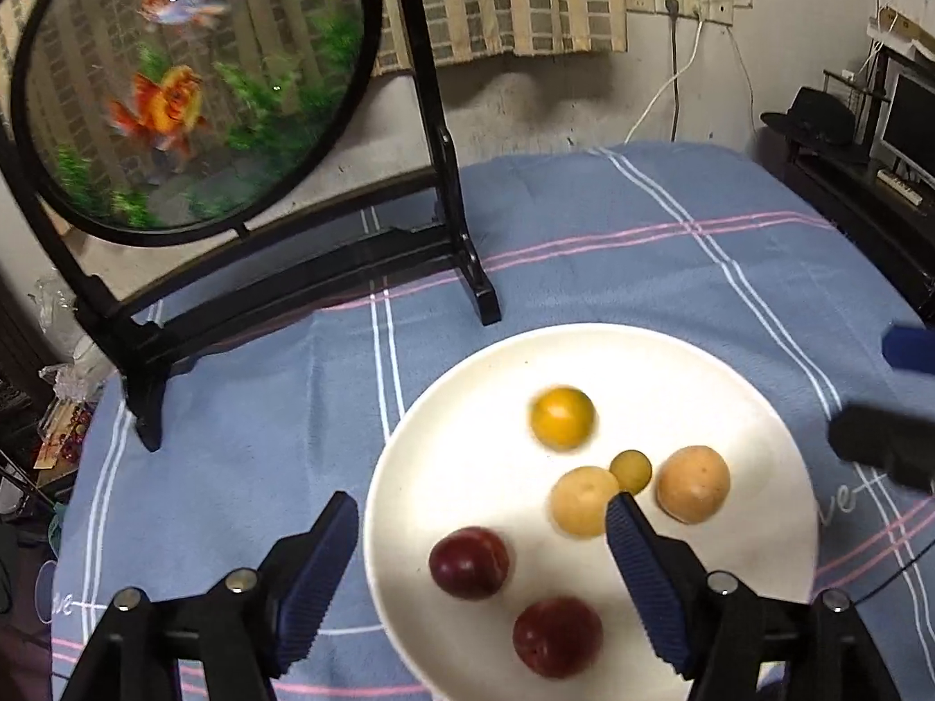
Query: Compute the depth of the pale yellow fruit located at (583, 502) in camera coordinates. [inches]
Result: Approximately 8.1 inches.
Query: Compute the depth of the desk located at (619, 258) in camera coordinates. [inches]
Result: Approximately 13.7 inches.
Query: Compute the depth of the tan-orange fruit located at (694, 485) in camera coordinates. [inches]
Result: Approximately 7.9 inches.
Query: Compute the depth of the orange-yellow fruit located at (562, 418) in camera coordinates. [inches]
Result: Approximately 9.3 inches.
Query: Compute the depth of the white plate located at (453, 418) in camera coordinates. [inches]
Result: Approximately 10.3 inches.
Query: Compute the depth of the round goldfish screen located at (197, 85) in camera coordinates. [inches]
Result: Approximately 7.3 inches.
